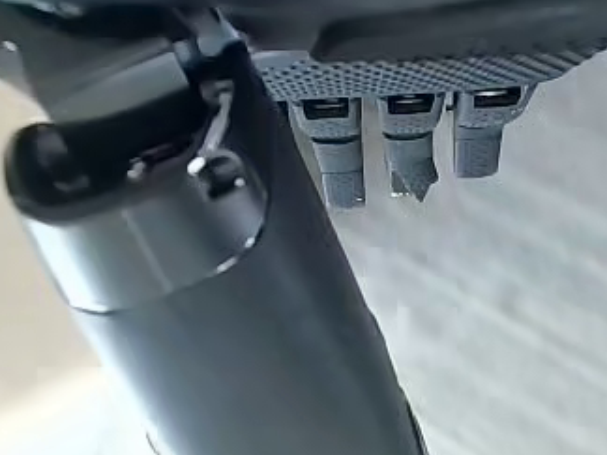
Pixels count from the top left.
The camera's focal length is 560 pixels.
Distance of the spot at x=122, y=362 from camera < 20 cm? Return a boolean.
True

